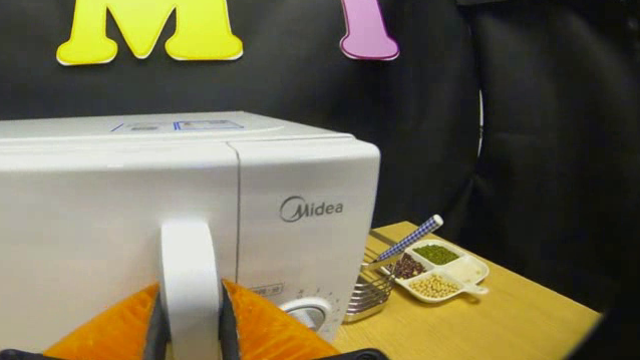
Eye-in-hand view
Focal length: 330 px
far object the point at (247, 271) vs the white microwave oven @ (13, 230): The point at (247, 271)
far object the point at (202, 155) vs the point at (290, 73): The point at (290, 73)
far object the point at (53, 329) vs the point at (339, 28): The point at (339, 28)
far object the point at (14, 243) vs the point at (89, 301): The point at (89, 301)
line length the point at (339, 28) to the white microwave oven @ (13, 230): 675 mm
